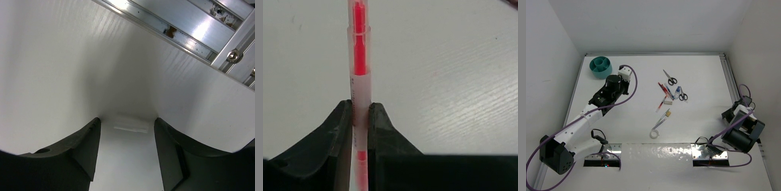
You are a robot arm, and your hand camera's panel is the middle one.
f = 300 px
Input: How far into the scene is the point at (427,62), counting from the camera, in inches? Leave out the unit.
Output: 14.6
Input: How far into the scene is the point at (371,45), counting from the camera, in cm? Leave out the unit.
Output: 38.0
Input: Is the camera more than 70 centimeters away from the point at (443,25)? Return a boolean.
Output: false
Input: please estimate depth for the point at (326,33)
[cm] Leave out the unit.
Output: 38.9
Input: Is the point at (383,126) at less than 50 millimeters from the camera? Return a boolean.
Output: false
